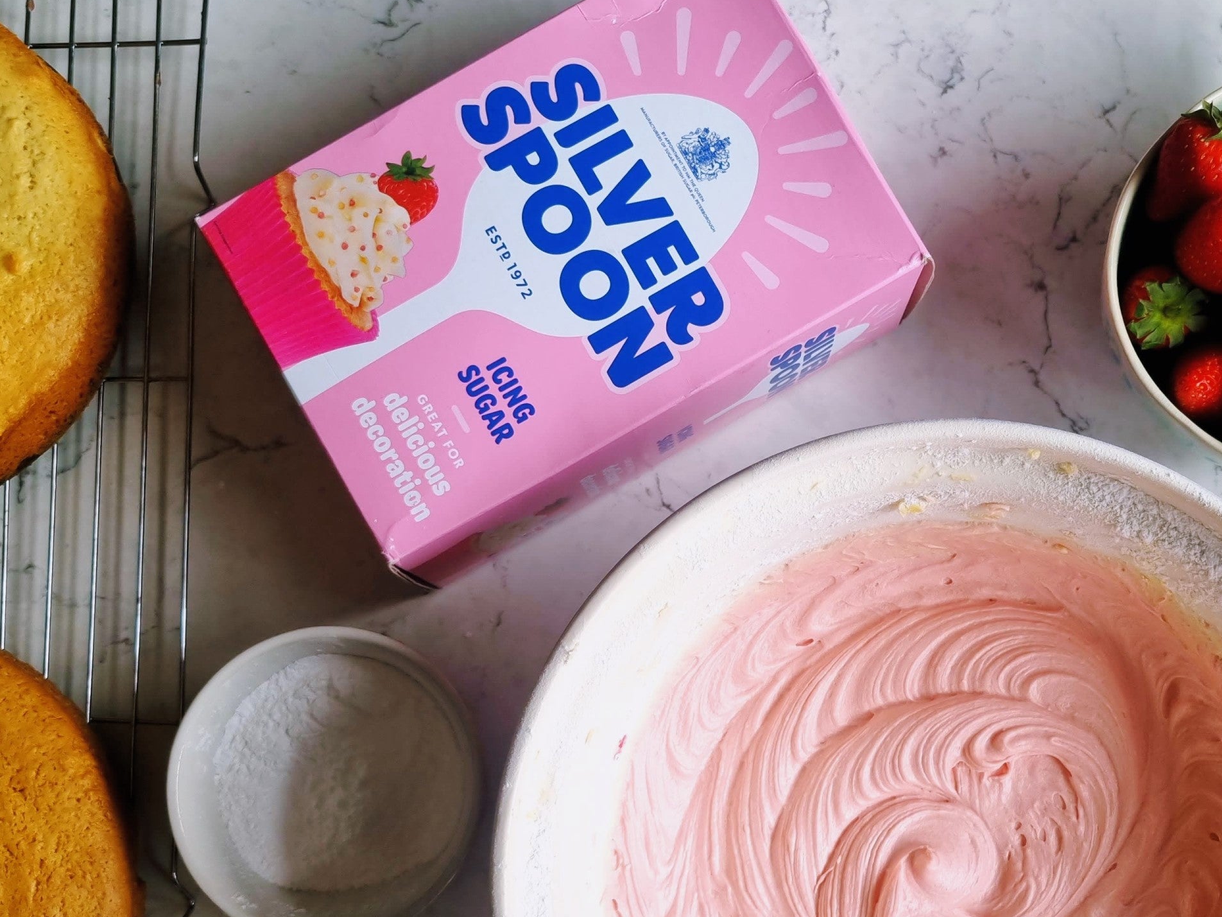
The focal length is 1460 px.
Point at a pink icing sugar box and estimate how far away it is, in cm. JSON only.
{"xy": [573, 255], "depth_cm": 37.0}
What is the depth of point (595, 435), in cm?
37.0
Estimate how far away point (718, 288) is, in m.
0.370
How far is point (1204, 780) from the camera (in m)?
0.416
